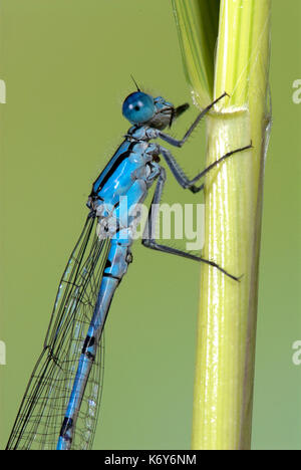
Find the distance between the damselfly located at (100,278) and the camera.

That's 1.7 inches.

